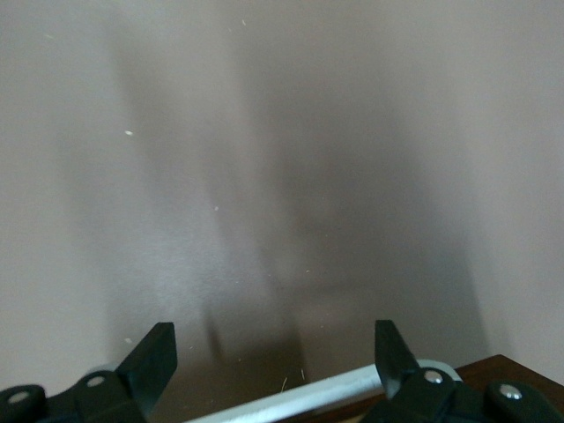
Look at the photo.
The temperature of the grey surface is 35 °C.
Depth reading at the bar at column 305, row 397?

7.2 in

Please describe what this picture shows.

Two black gripper fingers appear at the bottom of the view near a silver bar and a brown edge, with a smooth, slightly reflective grey surface filling most of the picture.

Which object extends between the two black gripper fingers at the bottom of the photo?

A silver bar

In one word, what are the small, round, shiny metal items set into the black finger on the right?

Screws

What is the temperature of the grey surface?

The temperature of the grey surface is 35 °C.

